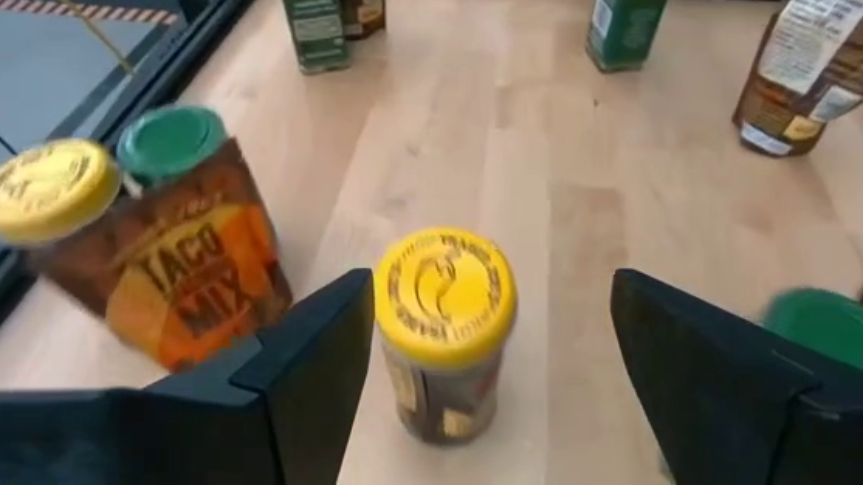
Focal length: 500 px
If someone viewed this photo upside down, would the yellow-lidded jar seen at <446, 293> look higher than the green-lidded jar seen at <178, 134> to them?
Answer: Yes
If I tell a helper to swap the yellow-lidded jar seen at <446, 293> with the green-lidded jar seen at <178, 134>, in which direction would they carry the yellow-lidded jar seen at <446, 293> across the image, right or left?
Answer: Left
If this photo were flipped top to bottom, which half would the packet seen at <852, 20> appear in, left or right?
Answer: Right
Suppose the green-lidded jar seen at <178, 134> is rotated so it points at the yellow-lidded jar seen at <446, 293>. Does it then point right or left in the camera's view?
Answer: Right
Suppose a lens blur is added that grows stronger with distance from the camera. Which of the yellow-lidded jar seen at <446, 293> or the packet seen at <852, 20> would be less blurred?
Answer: The yellow-lidded jar
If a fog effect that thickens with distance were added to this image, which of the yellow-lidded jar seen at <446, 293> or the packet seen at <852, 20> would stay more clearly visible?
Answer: The yellow-lidded jar
